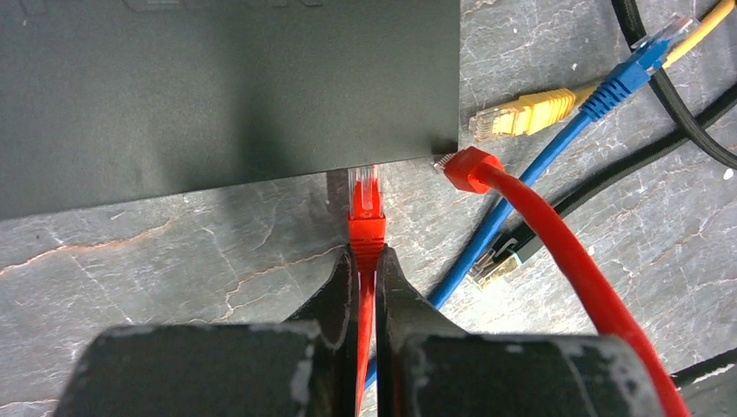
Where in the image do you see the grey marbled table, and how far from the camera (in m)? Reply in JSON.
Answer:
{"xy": [174, 252], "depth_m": 0.131}

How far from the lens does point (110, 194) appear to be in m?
0.109

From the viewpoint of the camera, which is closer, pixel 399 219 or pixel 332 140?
pixel 332 140

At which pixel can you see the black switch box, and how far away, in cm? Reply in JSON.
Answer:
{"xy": [218, 87], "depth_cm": 10.6}

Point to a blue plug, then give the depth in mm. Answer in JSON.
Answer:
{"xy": [630, 69], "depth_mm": 133}

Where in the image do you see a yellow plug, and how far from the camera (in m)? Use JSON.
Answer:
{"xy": [521, 113], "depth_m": 0.141}

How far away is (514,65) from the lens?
14.7cm

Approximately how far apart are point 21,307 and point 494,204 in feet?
0.581

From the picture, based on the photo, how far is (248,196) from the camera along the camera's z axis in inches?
5.20

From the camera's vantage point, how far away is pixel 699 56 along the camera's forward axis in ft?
0.579

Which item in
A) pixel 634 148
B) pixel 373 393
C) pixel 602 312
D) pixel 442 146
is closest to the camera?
pixel 373 393

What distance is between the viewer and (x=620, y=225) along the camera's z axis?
0.651 feet

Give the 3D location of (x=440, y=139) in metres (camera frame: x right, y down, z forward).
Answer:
(0.023, -0.025, 0.135)

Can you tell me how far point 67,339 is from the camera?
12.9 centimetres

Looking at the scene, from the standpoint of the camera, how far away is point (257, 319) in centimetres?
14.9

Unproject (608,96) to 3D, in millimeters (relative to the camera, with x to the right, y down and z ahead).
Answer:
(87, -42, 138)

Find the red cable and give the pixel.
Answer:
(364, 316)

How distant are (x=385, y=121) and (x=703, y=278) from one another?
249 millimetres

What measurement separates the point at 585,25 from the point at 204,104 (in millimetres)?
148

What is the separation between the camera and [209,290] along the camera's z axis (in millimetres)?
139

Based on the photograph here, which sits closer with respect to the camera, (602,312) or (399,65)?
(602,312)

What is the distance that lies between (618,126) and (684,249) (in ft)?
0.351
